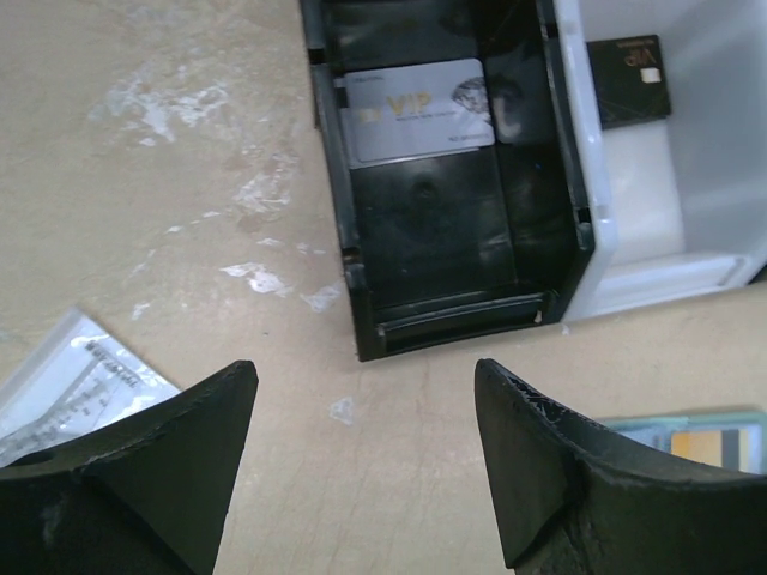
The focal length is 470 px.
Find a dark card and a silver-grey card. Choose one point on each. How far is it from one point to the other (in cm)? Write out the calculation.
Dark card: at (629, 82), depth ≈ 29.5 cm
Silver-grey card: at (414, 110), depth ≈ 28.1 cm
Offset in the image plane ≈ 14.1 cm
Depth offset = 29.5 − 28.1 = 1.4 cm
Total distance = √(offset in the image plane² + depth offset²) = √(14.1² + 1.4²) = 14.2 cm
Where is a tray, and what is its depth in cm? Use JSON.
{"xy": [456, 333], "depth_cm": 25.7}
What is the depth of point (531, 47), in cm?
22.6
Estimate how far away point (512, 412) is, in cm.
10.5
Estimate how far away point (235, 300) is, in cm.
27.7
